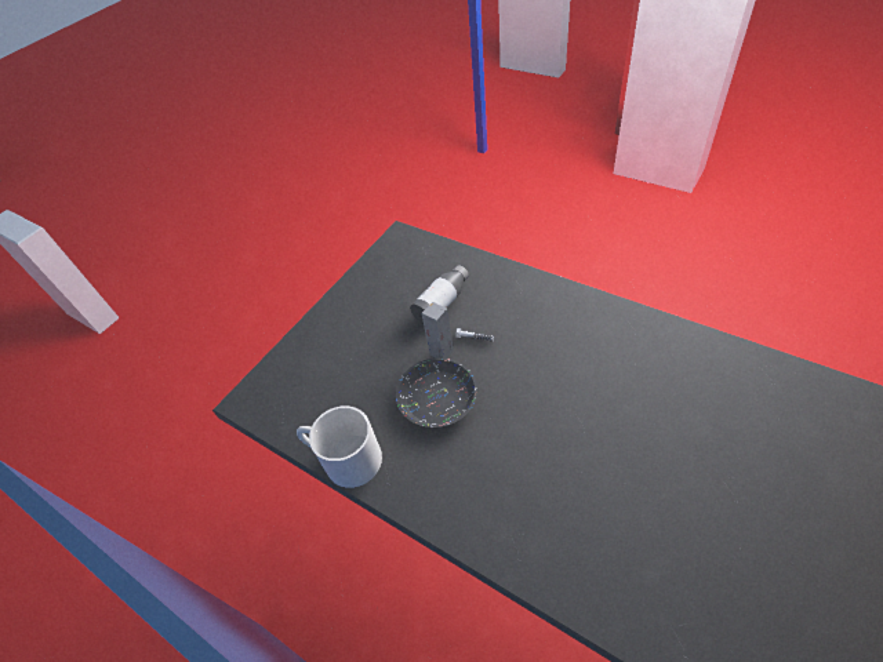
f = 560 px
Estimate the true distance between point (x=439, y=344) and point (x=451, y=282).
Roughly 0.146 m
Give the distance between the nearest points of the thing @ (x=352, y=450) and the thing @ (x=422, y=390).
Roughly 0.057 m
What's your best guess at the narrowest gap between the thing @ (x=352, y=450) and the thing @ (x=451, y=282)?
Roughly 0.234 m
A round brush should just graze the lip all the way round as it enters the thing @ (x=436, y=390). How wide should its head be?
Roughly 0.123 m
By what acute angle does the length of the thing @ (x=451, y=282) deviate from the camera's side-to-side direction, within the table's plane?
Roughly 53°
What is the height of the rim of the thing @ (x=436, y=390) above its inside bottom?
Roughly 0.017 m
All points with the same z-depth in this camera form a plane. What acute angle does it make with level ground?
Roughly 40°
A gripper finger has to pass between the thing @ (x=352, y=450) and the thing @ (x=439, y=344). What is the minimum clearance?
Roughly 0.180 m
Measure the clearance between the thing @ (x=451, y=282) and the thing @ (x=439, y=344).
Roughly 0.036 m
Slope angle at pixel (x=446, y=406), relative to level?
Roughly 0°
